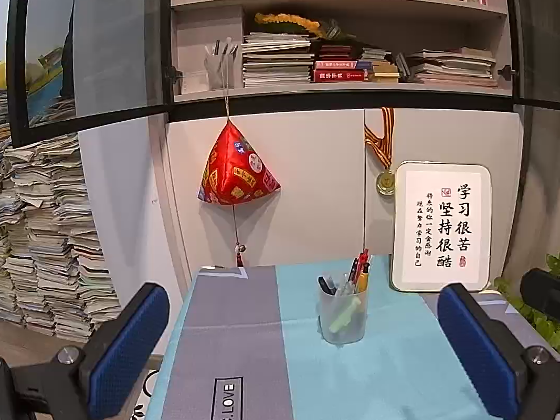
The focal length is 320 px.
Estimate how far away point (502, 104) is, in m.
0.84
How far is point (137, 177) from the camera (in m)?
0.74
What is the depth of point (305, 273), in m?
0.65
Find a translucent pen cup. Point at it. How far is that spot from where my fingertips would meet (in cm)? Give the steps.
Where the fingertips would meet: pixel (306, 277), depth ~ 13.1 cm
Translucent pen cup: pixel (341, 314), depth ~ 42.6 cm
Ahead = object depth - fingertip depth = 42.6 - 13.1 = 29.5 cm
Right of the fingertips ~ 4.8 cm
Down from the fingertips ~ 13.3 cm
Total distance = sqrt(ahead**2 + right**2 + down**2) = sqrt(29.5**2 + 4.8**2 + 13.3**2) = 32.7 cm
